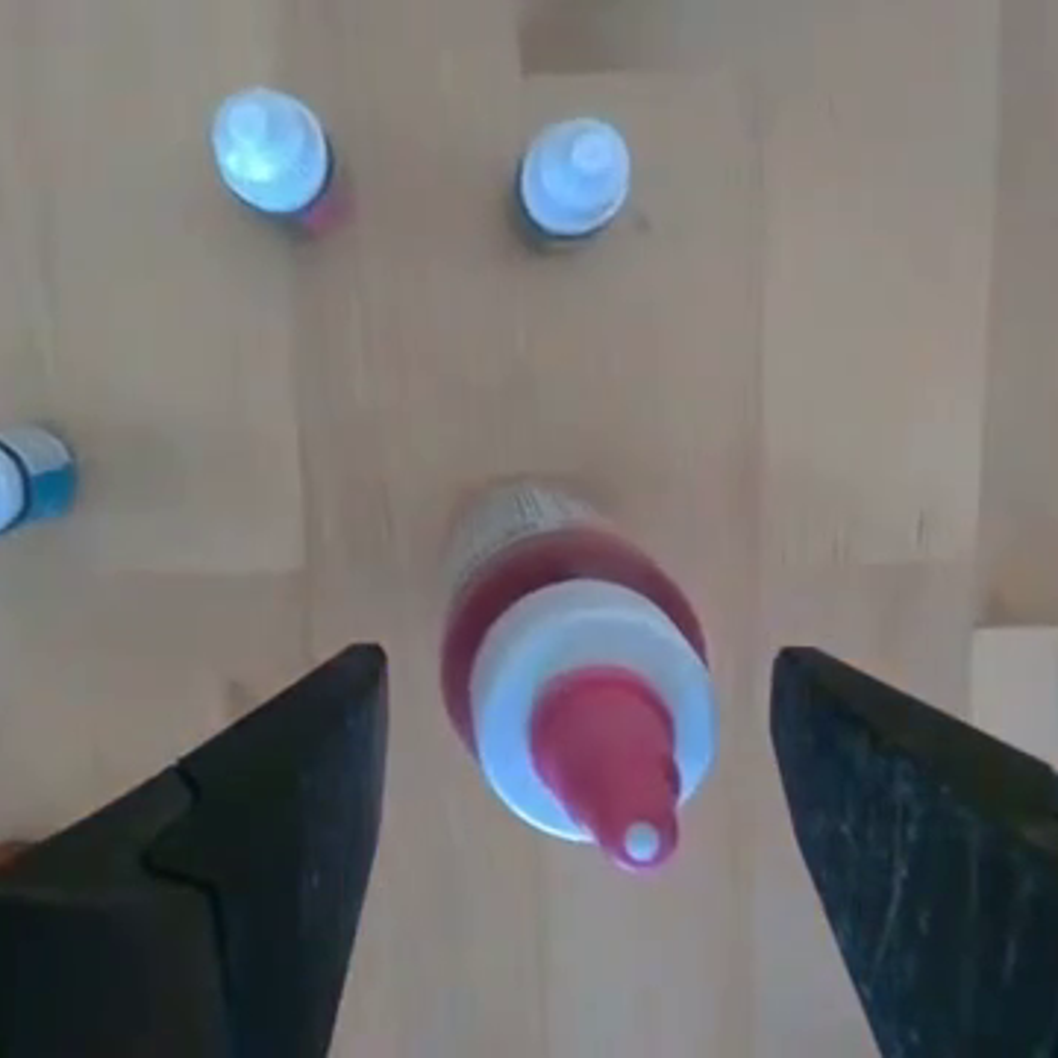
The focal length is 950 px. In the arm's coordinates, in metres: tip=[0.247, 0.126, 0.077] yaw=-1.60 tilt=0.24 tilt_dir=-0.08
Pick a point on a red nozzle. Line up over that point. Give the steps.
Red nozzle: at (609, 747)
Spot straight below the gripper: (573, 686)
Offset right in the picture ≈ 0.001 m
Offset up in the picture ≈ -0.001 m
Picture right, in the arm's axes = (cos(yaw), sin(yaw)) = (cos(-1.60), sin(-1.60)) = (-0.029, -1.000)
Picture up, in the arm's axes = (-sin(yaw), cos(yaw)) = (1.000, -0.029)
Move = offset right × picture right + offset up × picture up = 0.001 × (-0.029, -1.000) + (-0.001) × (1.000, -0.029) = (-0.001, -0.001) m
Goal = tip + move = (0.247, 0.126) + (-0.001, -0.001) = (0.246, 0.125) m
Distance to move = √((-0.001)² + (-0.001)²) = 0.001 m
Lined up before the move (within 0.02 m)? 0.001 < 0.02, so yes
